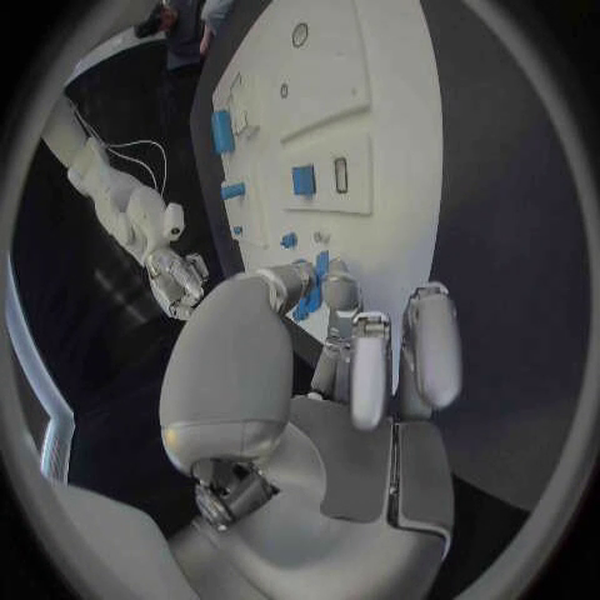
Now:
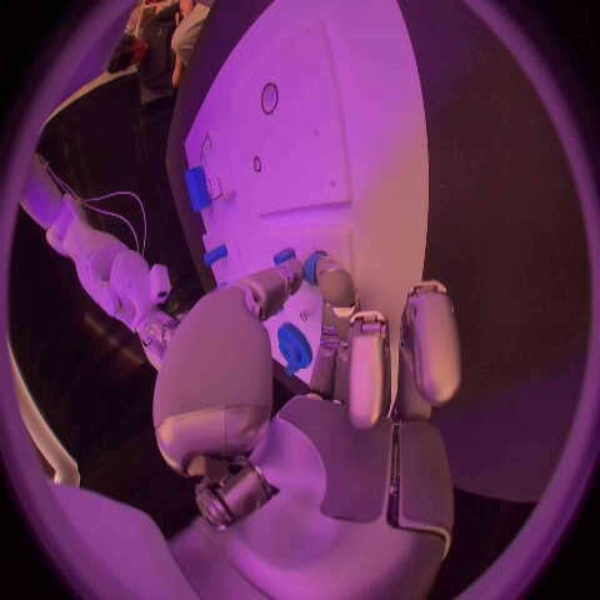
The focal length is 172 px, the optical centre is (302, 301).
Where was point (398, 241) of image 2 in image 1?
[416, 142]
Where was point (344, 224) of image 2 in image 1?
[363, 132]
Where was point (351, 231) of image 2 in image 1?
[370, 138]
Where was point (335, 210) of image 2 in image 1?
[355, 120]
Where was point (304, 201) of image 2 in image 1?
[326, 114]
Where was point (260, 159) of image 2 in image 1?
[287, 86]
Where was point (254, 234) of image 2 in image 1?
[273, 162]
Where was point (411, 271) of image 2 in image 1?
[431, 172]
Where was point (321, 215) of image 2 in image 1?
[342, 127]
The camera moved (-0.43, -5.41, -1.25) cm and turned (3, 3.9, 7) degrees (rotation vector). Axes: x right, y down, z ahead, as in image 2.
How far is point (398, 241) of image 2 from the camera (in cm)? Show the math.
Match in image 1: (416, 142)
Lens distortion: too large to triangulate
Depth ≈ 9.8 cm
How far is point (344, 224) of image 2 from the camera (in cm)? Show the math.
Match in image 1: (363, 132)
Lens distortion: too large to triangulate
Depth ≈ 11.8 cm
